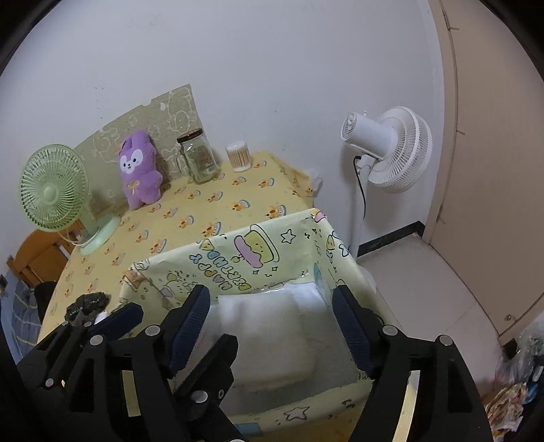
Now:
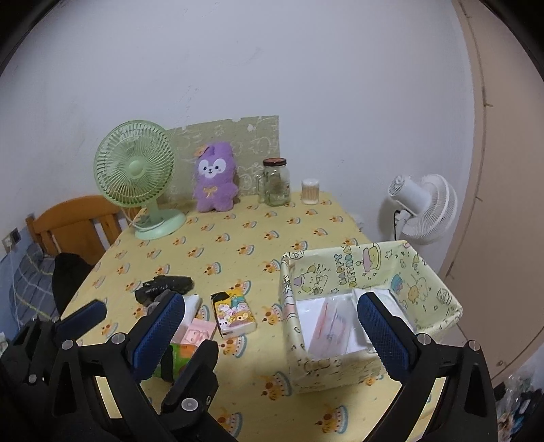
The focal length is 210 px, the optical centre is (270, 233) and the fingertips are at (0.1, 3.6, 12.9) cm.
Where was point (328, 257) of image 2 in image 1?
[181, 260]
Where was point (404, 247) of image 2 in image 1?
[315, 220]
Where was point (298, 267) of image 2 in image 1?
[154, 278]
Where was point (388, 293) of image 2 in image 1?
[314, 288]
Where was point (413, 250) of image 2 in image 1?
[328, 226]
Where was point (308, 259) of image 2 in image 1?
[159, 268]
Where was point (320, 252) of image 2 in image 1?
[168, 256]
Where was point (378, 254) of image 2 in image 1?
[266, 240]
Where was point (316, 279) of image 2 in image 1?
[185, 288]
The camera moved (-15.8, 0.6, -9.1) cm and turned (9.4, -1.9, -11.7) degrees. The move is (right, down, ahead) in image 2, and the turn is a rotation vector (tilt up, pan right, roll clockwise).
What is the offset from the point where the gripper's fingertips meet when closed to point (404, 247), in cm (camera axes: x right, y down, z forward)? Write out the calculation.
Same point in image 1: (315, 220)
Lens distortion: too large to triangulate
Estimated depth ≈ 26.6 cm
Right of the camera ≈ 20.1 cm
Down from the camera ≈ 1.9 cm
From the fingertips = (right, down, depth) − fingertips = (20.1, 1.9, 26.6) − (0.1, 3.6, 12.9) = (20.0, -1.7, 13.7) cm
Between the fingers? no
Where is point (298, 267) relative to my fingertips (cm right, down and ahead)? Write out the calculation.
Same point in image 1: (154, 278)
Lens distortion: too large to triangulate
Estimated depth ≈ 27.2 cm
Right of the camera = (x − centre x) × depth ÷ focal length = (298 − 270) × 27.2 ÷ 210 = 3.6 cm
Down from the camera = (y − centre y) × depth ÷ focal length = (267 − 233) × 27.2 ÷ 210 = 4.4 cm
From the fingertips = (right, down, depth) − fingertips = (3.6, 4.4, 27.2) − (0.1, 3.6, 12.9) = (3.5, 0.8, 14.3) cm
Between the fingers? no
